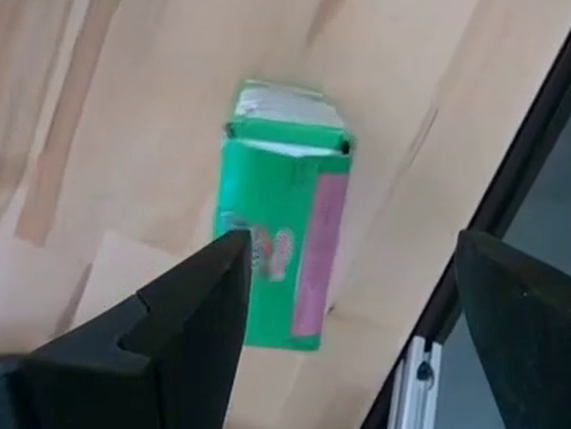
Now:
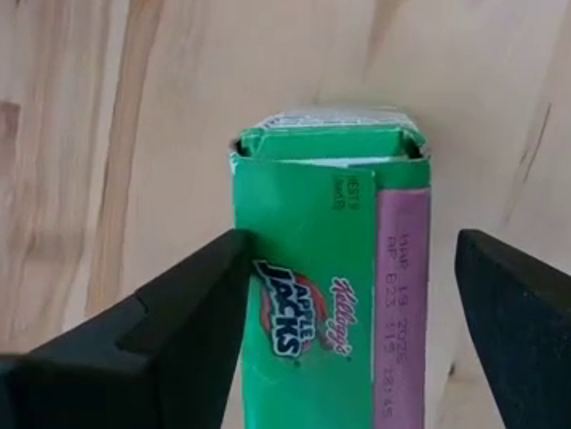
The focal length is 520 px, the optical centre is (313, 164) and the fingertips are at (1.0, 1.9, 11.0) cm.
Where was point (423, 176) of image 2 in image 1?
[348, 165]
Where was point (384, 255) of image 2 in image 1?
[315, 217]
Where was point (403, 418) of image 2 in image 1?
[310, 325]
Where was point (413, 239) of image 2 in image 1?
[335, 208]
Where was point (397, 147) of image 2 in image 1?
[336, 145]
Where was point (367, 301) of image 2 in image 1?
[299, 247]
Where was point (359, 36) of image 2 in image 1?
[301, 26]
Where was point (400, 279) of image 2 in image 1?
[322, 234]
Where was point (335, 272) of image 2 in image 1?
[281, 226]
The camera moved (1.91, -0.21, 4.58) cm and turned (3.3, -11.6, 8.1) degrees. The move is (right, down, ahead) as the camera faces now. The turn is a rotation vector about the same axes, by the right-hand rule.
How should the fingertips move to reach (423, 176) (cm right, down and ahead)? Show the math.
Same point in image 1: (348, 165)
Lens distortion: small
Without the rotation = (348, 165) rotated by (-3.3, 11.6, -8.1) degrees = (458, 183)
Disparity in x = 458 - 423 = 35 px
Pixels from centre = 458 - 313 = 145 px
Depth = (focal length · move right - pixels from centre · move ahead) / disparity = (520 · 1.91 - 145 · 4.58) / 35 = (993.2 - 664.1) / 35 = 329.1 / 35 = 9.4 cm
Right of the camera = (x - centre x) · depth / focal length = (423 - 313) · 9.4 / 520 = 2.0 cm
Down from the camera = (y - centre y) · depth / focal length = (176 - 164) · 9.4 / 520 = 0.2 cm
Offset = (right, down, depth) - fingertips = (2.0, 0.2, 9.4) - (1.0, 1.9, 11.0) = (1.0, -1.7, -1.6) cm
Between the fingers? no
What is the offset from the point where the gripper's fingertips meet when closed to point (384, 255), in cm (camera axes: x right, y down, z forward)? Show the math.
Same point in image 1: (315, 217)
Lens distortion: small
Without the rotation = (315, 217) rotated by (-3.3, 11.6, -8.1) degrees = (432, 241)
Disparity in x = 432 - 384 = 48 px
Pixels from centre = 432 - 313 = 119 px
Depth = (focal length · move right - pixels from centre · move ahead) / disparity = (520 · 1.91 - 119 · 4.58) / 48 = (993.2 - 545.02) / 48 = 448.18 / 48 = 9.3 cm
Right of the camera = (x - centre x) · depth / focal length = (384 - 313) · 9.3 / 520 = 1.3 cm
Down from the camera = (y - centre y) · depth / focal length = (255 - 164) · 9.3 / 520 = 1.6 cm
Offset = (right, down, depth) - fingertips = (1.3, 1.6, 9.3) - (1.0, 1.9, 11.0) = (0.3, -0.3, -1.7) cm
Between the fingers? yes
